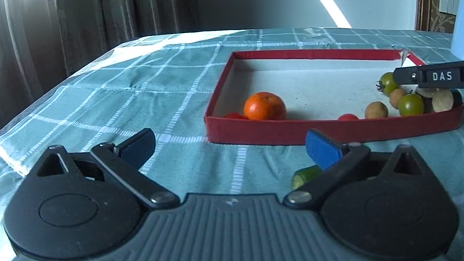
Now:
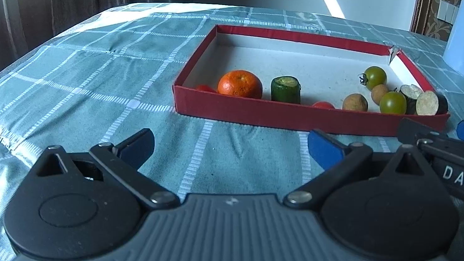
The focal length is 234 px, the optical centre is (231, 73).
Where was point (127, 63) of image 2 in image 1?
[151, 98]
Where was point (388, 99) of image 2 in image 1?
[406, 102]
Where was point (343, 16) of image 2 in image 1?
[349, 24]
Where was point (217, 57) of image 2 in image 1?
[238, 83]
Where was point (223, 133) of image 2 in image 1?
[258, 157]
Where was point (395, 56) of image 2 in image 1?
[406, 59]
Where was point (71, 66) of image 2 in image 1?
[94, 105]
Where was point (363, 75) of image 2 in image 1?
[379, 82]
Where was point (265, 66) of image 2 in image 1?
[285, 87]
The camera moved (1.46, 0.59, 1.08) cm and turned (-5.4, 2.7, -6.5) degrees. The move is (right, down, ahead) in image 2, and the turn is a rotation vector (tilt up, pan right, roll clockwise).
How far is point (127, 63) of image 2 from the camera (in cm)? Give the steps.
Match in image 1: (151, 98)
Lens distortion: too large to triangulate
Depth ≈ 31.2 cm
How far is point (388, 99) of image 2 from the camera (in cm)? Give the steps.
Match in image 1: (406, 102)
Lens distortion: too large to triangulate
Depth ≈ 21.5 cm
